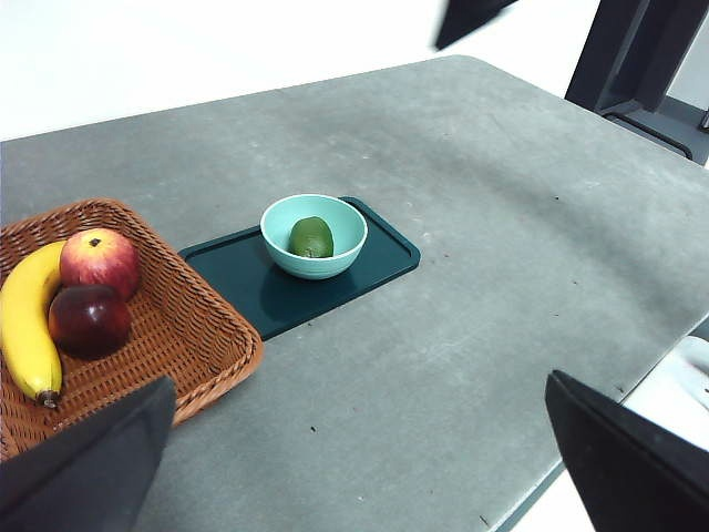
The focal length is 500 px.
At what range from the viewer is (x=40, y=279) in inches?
18.29

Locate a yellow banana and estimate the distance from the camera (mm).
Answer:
(28, 321), 428 mm

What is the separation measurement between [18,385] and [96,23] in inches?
20.82

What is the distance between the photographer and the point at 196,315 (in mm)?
469

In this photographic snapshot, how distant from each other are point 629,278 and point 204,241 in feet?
1.78

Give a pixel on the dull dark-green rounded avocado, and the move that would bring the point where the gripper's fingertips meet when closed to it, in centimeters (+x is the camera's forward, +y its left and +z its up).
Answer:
(311, 235), offset (44.7, 5.9, 6.5)

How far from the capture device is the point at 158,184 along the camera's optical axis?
680 millimetres

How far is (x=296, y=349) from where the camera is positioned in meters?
0.51

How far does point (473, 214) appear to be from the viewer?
2.377 feet

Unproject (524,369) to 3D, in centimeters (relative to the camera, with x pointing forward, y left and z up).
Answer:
(52.5, -16.8, -10.8)

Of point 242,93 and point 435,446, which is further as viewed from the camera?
point 242,93

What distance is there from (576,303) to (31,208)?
66.8 cm

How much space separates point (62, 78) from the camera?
709 mm

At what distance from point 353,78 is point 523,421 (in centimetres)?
78.7

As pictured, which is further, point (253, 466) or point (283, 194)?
point (283, 194)

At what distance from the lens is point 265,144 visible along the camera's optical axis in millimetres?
794

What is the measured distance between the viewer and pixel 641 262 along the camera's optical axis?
69.0 cm

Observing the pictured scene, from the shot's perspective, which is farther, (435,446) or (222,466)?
(435,446)

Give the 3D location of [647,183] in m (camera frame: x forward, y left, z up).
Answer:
(0.860, -0.484, 0.141)
